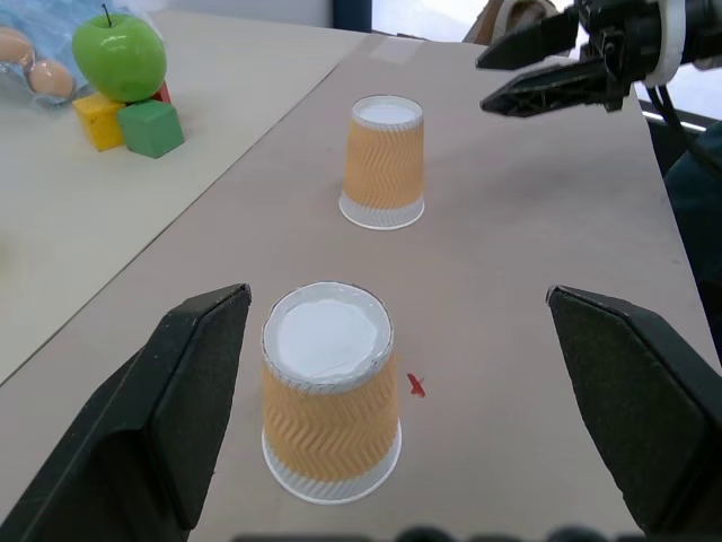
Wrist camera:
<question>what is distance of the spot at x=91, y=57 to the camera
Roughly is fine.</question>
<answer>40 cm</answer>
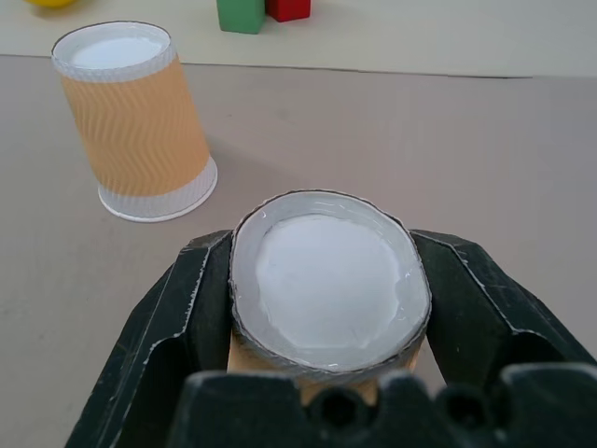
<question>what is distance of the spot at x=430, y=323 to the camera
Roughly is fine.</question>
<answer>9 cm</answer>
